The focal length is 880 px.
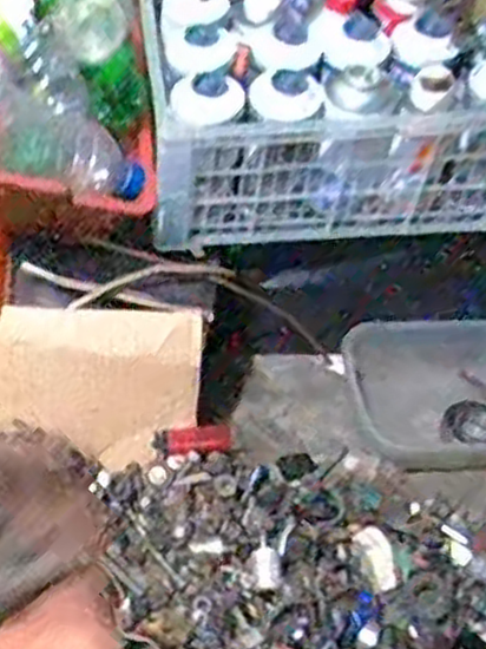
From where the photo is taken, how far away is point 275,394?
100.3cm

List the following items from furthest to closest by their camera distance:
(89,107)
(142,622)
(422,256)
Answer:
(422,256) > (89,107) > (142,622)

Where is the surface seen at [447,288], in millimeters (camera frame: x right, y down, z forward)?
(207, -33, 977)

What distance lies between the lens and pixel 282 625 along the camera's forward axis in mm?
751

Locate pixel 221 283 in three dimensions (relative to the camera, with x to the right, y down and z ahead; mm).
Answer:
(-25, -40, 927)

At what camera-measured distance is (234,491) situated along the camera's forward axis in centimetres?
85.2

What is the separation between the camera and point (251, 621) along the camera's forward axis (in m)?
0.757

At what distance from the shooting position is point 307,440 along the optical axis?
0.994 meters

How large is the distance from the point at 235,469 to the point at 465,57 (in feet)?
1.397

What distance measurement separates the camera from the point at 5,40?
840mm

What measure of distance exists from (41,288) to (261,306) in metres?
0.235

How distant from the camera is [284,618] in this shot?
29.71 inches

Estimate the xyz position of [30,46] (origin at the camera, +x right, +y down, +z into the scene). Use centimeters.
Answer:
(-19.6, -25.1, 81.8)

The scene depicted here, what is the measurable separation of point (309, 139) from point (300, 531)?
35.2 centimetres

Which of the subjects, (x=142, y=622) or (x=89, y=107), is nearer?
(x=142, y=622)

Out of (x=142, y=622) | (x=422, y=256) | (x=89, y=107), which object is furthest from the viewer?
(x=422, y=256)

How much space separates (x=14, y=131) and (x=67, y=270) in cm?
13.6

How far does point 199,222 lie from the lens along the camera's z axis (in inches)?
34.17

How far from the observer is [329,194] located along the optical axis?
2.851 feet

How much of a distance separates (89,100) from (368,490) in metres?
0.468

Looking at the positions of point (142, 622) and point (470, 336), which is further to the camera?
point (470, 336)

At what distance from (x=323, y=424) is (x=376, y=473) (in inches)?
3.85

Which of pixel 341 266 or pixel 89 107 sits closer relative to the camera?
pixel 89 107
